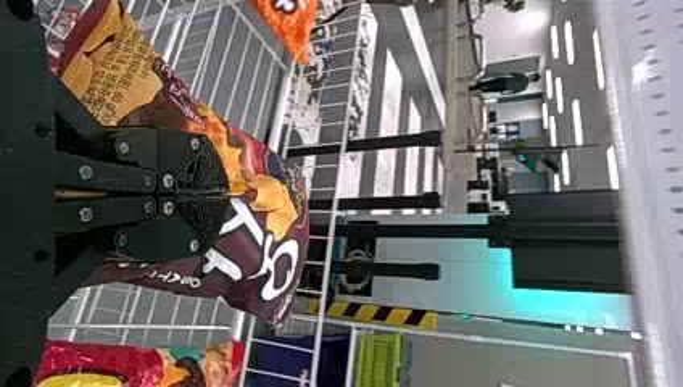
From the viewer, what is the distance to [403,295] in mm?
2004

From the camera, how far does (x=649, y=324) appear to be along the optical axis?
238 millimetres

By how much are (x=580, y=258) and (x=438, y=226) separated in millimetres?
452

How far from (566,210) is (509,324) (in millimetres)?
863

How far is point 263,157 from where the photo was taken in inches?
10.93

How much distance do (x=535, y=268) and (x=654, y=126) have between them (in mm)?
1007

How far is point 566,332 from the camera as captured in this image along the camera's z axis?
1.638m

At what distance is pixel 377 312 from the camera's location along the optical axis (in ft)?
6.503

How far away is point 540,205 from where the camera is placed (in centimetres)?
115.7

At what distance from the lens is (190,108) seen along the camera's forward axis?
21.9cm

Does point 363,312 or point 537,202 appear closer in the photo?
point 537,202

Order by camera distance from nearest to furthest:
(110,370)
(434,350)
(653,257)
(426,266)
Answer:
(110,370) < (653,257) < (426,266) < (434,350)

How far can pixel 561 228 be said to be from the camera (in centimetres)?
109.6

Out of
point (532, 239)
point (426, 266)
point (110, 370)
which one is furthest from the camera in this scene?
point (426, 266)

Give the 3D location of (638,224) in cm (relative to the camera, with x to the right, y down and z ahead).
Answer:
(21.7, 2.5, 25.8)

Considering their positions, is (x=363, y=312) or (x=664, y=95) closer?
(x=664, y=95)

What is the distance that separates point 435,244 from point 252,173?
1926 mm

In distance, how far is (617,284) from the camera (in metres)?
1.088

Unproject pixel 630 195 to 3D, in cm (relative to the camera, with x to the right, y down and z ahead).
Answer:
(21.8, 0.3, 26.6)

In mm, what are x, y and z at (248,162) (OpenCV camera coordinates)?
(-74, -23, 263)

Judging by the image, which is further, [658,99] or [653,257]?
[658,99]

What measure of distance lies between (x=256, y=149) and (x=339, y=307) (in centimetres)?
193.7

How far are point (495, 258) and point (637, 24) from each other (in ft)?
5.754
